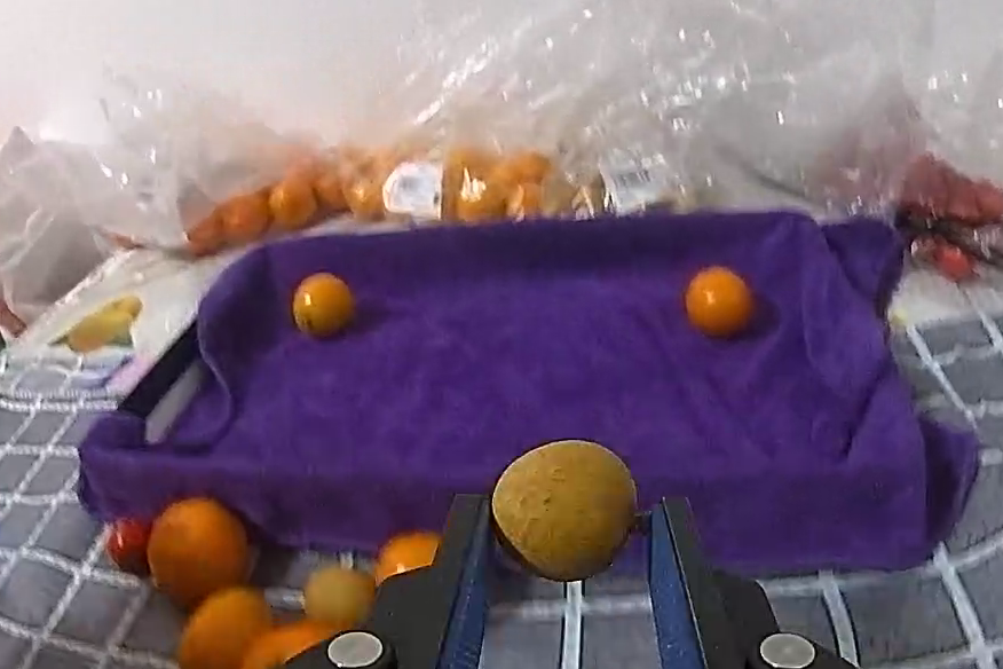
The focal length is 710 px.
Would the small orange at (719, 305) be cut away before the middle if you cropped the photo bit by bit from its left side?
No
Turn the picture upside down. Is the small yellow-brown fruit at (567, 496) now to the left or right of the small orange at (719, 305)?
Right
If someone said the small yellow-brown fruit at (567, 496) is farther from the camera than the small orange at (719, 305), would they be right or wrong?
Wrong
